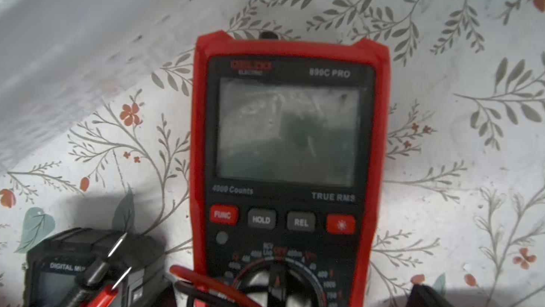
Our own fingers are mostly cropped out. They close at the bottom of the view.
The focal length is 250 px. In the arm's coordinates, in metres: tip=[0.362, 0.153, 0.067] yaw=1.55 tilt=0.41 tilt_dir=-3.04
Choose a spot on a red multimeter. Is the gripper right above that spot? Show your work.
Red multimeter: pixel (288, 169)
Where the gripper would land: (297, 289)
Offset right in the image ~ -0.004 m
Offset up in the image ~ 0.046 m
Image right, in the arm's axes = (cos(yaw), sin(yaw)) = (cos(1.55), sin(1.55)) = (0.021, 1.000)
Image up, in the arm's axes = (-sin(yaw), cos(yaw)) = (-1.000, 0.021)
Move = offset right * image right + offset up * image up = -0.004 * (0.021, 1.000) + 0.046 * (-1.000, 0.021) = (-0.046, -0.003) m
Target = tip + move = (0.362, 0.153) + (-0.046, -0.003) = (0.316, 0.150) m
Distance to move = sqrt((-0.046)**2 + (-0.003)**2) = 0.046 m
Lined up (within 0.02 m)? 0.046 >= 0.02, so no
